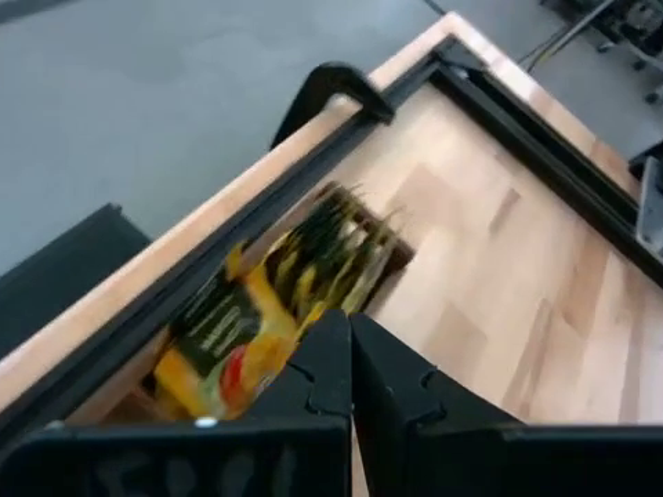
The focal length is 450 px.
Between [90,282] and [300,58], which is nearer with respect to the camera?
[90,282]

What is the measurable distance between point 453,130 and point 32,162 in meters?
1.09

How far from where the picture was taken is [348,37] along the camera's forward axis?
1.94 metres

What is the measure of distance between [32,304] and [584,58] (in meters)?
3.36

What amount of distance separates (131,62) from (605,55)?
3091 mm

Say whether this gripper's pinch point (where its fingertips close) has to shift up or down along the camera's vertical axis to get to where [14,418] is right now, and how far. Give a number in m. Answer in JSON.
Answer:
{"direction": "down", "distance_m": 0.054}

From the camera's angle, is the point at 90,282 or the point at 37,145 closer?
the point at 90,282

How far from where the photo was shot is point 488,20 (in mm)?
2615

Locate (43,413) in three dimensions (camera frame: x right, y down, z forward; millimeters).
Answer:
(-129, 74, 192)

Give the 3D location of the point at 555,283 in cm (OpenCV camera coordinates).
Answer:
(20.9, 3.3, 42.5)

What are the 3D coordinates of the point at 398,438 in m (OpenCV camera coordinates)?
(0.010, 0.028, 0.066)

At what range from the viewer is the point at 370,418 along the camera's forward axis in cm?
8.1

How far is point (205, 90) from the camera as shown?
1450mm

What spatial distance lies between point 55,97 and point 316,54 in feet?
3.21

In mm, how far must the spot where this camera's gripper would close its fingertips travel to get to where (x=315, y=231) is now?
124

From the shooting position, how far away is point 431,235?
0.38 meters

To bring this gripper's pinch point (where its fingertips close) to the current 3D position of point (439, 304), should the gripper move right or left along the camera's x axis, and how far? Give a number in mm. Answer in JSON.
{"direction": "right", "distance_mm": 78}

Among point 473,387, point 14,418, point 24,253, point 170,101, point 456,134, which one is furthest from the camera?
point 170,101

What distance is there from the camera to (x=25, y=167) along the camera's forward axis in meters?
1.09

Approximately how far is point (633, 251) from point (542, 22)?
299.2cm

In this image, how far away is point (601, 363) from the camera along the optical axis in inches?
15.77

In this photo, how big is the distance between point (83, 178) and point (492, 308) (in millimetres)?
1114

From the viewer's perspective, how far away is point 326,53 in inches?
71.37

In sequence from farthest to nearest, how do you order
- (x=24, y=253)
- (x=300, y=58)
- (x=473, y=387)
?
(x=300, y=58) → (x=24, y=253) → (x=473, y=387)

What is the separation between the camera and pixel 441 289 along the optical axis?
1.178ft

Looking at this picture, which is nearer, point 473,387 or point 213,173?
point 473,387

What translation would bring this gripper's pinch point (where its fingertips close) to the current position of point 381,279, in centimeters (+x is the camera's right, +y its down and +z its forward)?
(2.5, -0.1, 16.2)
